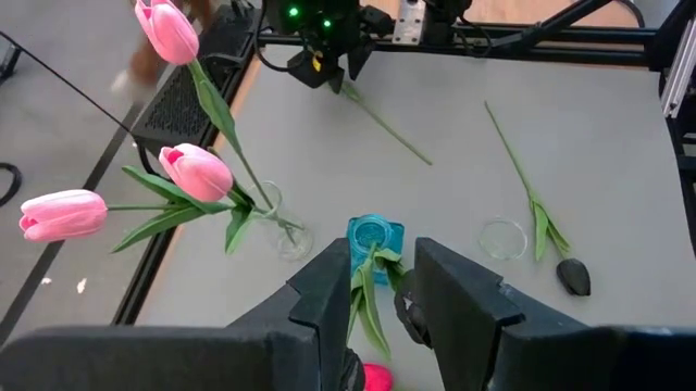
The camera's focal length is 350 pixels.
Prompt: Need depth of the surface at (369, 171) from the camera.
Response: 55.8cm

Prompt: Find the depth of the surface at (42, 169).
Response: 177.7cm

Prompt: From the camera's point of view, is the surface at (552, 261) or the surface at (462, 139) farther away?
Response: the surface at (462, 139)

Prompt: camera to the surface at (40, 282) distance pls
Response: 149.2cm

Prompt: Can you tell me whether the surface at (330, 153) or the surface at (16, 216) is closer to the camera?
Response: the surface at (330, 153)

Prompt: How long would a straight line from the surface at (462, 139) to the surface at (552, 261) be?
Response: 22.3cm

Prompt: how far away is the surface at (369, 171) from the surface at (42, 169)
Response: 201.3cm

